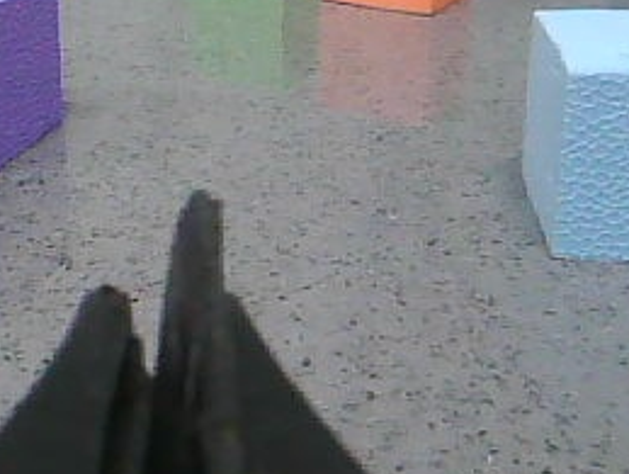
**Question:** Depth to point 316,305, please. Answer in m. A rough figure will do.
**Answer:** 0.34 metres

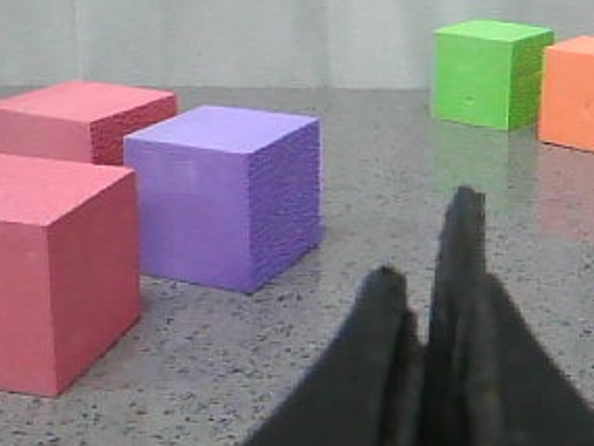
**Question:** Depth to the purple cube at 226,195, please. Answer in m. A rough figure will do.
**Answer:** 0.42 metres

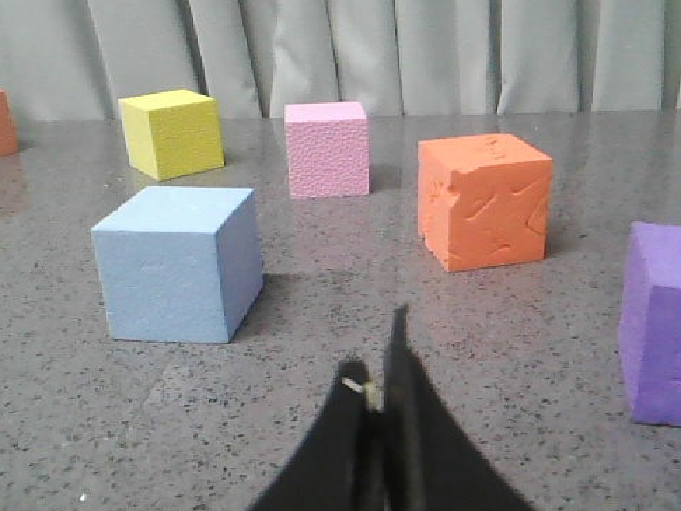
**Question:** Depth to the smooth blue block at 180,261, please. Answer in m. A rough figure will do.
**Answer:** 0.32 metres

